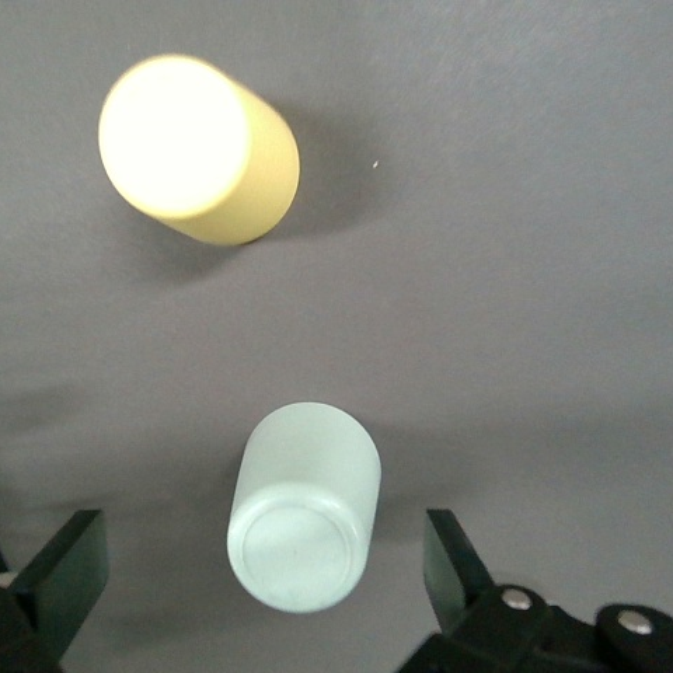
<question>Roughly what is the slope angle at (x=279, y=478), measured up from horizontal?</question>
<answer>About 84 deg</answer>
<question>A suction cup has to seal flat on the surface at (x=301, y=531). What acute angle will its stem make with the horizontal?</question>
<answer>About 88 deg</answer>
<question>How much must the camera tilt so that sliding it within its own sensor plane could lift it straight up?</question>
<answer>About 81 deg</answer>
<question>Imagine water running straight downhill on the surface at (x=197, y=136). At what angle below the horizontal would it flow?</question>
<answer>About 1 deg</answer>
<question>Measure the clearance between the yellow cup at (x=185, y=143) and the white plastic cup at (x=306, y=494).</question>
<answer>About 9cm</answer>
